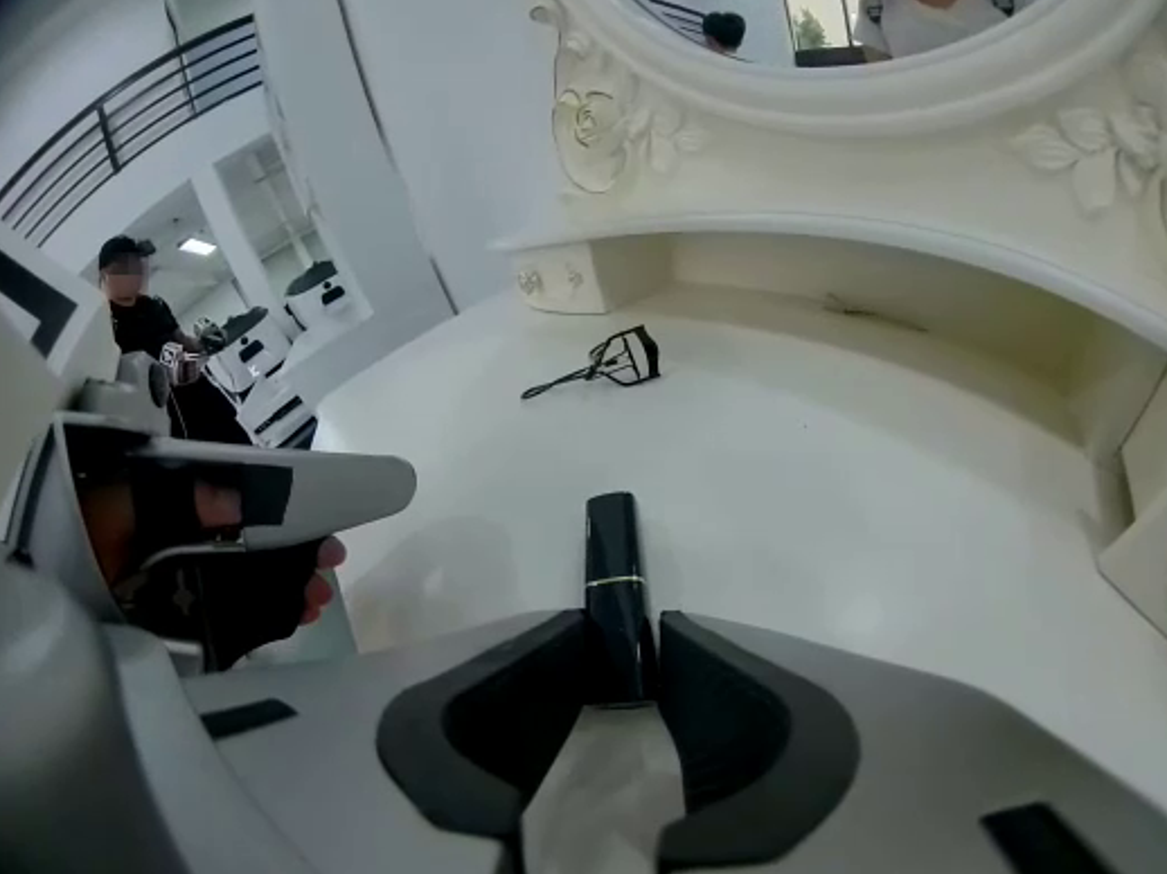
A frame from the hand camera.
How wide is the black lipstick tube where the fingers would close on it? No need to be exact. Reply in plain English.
The estimated width of the black lipstick tube is 0.02 m.
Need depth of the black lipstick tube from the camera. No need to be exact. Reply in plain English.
The black lipstick tube is at a depth of 0.10 m.
